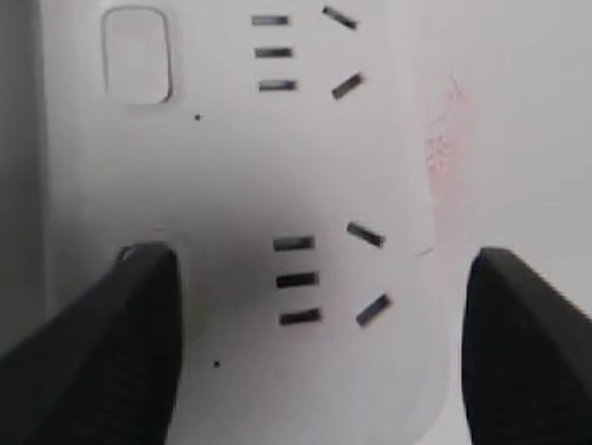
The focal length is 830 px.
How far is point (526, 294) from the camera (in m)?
0.101
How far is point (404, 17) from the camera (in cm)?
20.7
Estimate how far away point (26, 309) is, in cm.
16.3
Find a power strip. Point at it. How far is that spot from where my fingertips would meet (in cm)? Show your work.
Where the fingertips would meet: pixel (325, 350), depth ≈ 12.0 cm
Power strip: pixel (231, 124), depth ≈ 15.4 cm
Ahead = object depth − fingertip depth = 15.4 − 12.0 = 3.4 cm
Right of the fingertips ≈ -1.7 cm
Down from the fingertips ≈ -3.2 cm
Distance = √(ahead² + right² + down²) = √(3.4² + (-1.7)² + (-3.2)²) = 5.0 cm
